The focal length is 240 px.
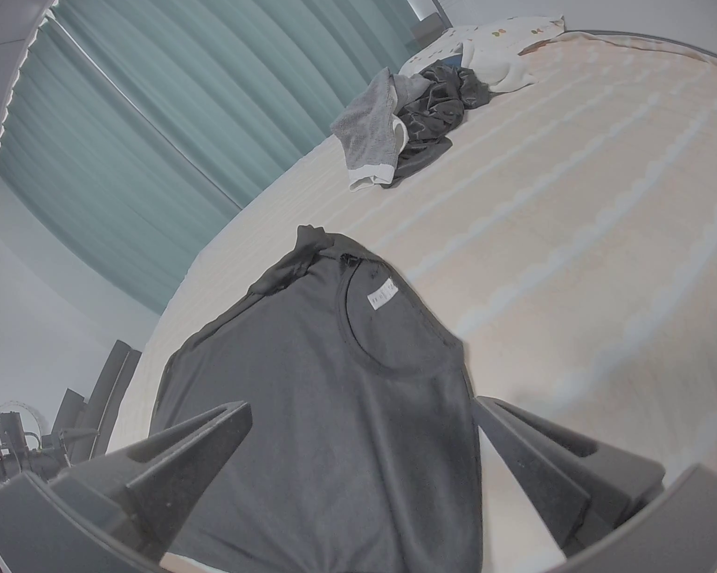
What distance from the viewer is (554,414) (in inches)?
3.99

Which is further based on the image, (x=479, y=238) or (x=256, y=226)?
(x=256, y=226)

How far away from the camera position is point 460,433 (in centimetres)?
12.2

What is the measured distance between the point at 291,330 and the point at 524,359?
0.239 m

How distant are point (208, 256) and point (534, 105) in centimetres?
132.9

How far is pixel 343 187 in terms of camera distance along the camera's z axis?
0.480m

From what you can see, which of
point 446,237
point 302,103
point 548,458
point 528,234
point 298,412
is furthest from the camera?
point 302,103

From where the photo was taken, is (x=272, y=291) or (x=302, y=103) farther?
(x=302, y=103)

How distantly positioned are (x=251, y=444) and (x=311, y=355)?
0.116 meters

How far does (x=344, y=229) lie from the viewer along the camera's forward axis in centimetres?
36.2

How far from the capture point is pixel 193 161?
131.8 centimetres

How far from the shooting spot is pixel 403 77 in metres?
0.352

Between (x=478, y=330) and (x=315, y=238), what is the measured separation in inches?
9.01

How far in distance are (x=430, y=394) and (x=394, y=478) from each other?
0.058 m

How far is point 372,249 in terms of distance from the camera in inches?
11.39

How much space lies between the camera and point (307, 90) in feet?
3.886

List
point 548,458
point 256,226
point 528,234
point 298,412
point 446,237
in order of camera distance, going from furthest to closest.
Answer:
1. point 256,226
2. point 446,237
3. point 298,412
4. point 528,234
5. point 548,458

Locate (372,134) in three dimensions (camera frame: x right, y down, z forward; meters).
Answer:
(0.024, -0.261, 0.373)

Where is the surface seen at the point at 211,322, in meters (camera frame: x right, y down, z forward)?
(-0.305, 0.075, 0.451)

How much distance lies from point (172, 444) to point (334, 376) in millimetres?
162

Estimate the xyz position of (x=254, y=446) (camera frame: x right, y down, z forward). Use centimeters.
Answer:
(-10.5, 16.3, 20.7)

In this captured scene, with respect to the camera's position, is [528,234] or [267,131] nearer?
[528,234]

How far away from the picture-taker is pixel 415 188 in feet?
1.041
